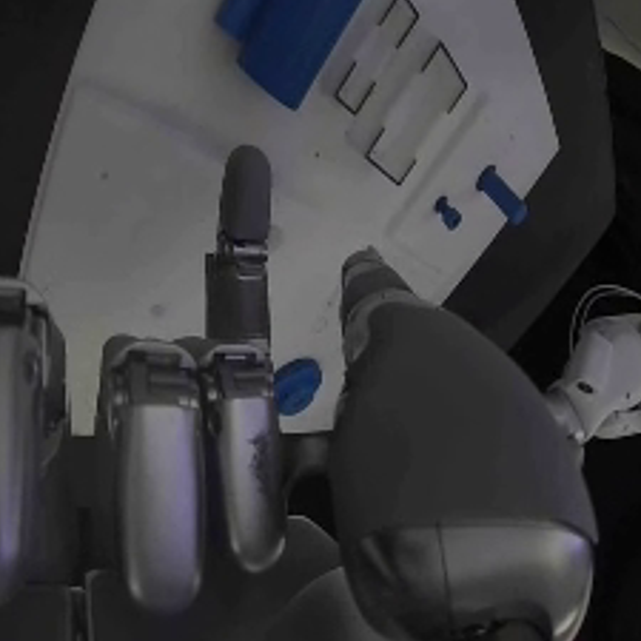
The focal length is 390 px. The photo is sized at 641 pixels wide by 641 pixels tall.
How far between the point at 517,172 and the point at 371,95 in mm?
216

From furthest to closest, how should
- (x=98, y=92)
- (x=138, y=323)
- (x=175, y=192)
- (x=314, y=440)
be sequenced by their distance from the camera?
(x=314, y=440) → (x=138, y=323) → (x=175, y=192) → (x=98, y=92)

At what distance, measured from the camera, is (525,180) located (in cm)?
35.4

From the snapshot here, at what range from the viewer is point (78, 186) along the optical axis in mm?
144

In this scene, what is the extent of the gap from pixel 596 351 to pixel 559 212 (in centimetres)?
16.6

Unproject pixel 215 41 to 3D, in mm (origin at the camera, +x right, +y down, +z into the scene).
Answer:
(-45, -99, 147)

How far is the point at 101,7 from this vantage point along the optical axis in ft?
0.37

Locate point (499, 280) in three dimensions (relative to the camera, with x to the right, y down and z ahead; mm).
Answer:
(234, -40, 471)

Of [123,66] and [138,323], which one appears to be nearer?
[123,66]

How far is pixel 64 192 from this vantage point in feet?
0.46

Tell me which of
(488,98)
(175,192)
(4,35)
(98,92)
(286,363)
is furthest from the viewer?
(286,363)

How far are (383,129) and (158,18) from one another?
126 millimetres

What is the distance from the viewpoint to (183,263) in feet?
0.66

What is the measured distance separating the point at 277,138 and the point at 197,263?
0.07 m

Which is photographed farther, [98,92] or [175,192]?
[175,192]

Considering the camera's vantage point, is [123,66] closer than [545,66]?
Yes

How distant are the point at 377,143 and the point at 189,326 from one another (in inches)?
5.67

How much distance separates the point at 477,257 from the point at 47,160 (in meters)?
0.39

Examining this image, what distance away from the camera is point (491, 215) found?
354 mm

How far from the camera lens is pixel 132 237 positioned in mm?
175

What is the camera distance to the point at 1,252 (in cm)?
14.8

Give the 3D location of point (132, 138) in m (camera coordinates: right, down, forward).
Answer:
(-0.082, -0.065, 0.149)

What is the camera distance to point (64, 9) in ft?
0.35
